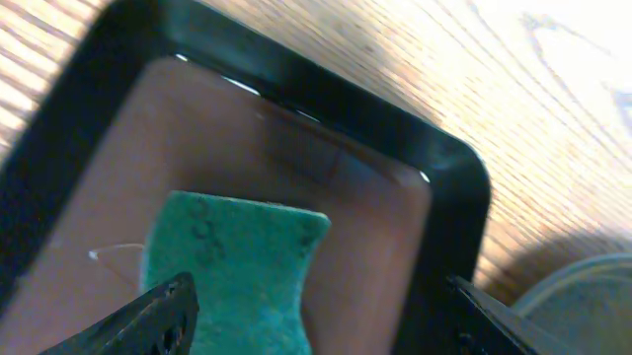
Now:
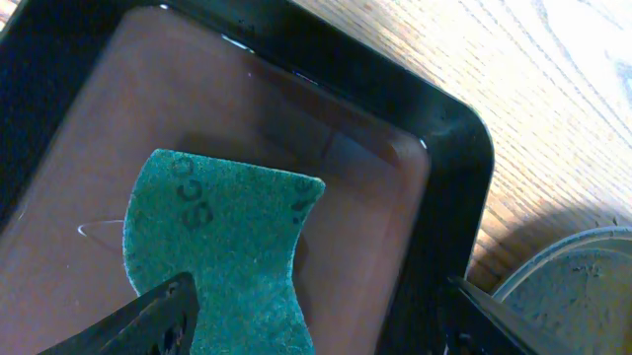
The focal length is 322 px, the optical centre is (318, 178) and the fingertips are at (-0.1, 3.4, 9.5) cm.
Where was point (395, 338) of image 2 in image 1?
out of view
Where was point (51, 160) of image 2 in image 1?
[76, 197]
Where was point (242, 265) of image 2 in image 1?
[251, 300]
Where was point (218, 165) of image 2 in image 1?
[230, 205]
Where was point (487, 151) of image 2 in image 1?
[485, 185]
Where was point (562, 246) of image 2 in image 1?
[567, 273]
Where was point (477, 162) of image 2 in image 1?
[476, 195]
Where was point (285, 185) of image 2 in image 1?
[292, 222]
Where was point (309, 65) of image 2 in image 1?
[311, 105]
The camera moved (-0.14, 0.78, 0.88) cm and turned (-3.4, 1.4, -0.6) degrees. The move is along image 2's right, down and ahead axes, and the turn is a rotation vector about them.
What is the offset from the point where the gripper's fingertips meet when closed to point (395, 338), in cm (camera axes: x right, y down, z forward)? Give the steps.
Match in image 1: out of view, so can't triangulate
Depth by eye ~ 16.3 cm
Right of the camera = (x - centre x) * depth / focal length = (395 - 318) * 16.3 / 322 = 3.9 cm
Down from the camera = (y - centre y) * depth / focal length = (338 - 178) * 16.3 / 322 = 8.1 cm
Offset = (right, down, depth) - fingertips = (3.9, 8.1, 16.3) - (-0.1, 3.4, 9.5) = (4.0, 4.7, 6.8) cm
If I closed now, would that point be between the fingertips? no
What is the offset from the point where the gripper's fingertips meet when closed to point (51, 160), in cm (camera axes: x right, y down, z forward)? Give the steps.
Match in image 1: (76, 197)
Lens distortion: small, but the point shifts too little to triangulate reliably
Depth by eye ~ 12.8 cm
Right of the camera ~ -10.8 cm
Down from the camera ~ -0.7 cm
Offset = (right, down, depth) - fingertips = (-10.8, -0.7, 12.8) - (-0.1, 3.4, 9.5) = (-10.7, -4.1, 3.3) cm
If I closed now, would that point be between the fingertips? no
